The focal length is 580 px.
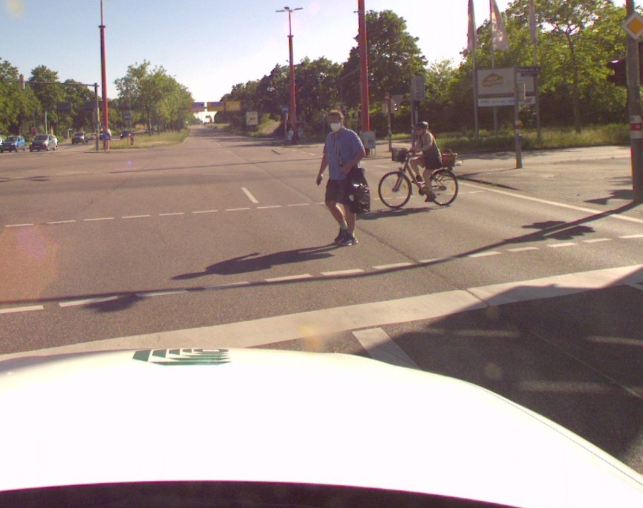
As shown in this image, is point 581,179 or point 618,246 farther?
point 581,179

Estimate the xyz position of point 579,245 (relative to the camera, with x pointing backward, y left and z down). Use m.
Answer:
(-8.62, -3.12, -0.20)

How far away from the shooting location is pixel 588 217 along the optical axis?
1116 centimetres

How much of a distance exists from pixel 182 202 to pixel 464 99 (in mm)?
65749

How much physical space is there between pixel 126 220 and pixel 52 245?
2348 mm

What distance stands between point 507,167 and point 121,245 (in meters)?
16.8

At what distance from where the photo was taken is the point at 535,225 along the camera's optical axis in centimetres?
1025

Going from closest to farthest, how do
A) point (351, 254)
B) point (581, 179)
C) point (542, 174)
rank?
point (351, 254) → point (581, 179) → point (542, 174)

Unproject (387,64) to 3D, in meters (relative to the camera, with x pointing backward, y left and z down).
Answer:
(-62.20, -6.66, -19.37)

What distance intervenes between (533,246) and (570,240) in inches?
32.5

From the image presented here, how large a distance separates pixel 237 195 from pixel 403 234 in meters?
5.50

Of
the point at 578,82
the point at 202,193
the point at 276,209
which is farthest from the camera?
the point at 578,82

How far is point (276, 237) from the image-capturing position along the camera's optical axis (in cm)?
854

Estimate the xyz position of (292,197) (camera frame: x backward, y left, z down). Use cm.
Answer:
(-1353, 71, -124)

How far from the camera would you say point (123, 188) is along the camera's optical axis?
1480cm

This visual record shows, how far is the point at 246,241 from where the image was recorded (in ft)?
27.2

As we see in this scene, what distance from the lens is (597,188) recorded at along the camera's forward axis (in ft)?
51.0

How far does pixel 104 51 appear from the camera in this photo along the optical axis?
43.1 metres

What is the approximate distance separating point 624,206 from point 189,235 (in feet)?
28.0

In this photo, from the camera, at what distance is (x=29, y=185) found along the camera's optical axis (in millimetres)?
15547

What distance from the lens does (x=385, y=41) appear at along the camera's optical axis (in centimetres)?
6562

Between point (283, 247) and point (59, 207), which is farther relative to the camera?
point (59, 207)

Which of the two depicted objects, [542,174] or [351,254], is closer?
[351,254]
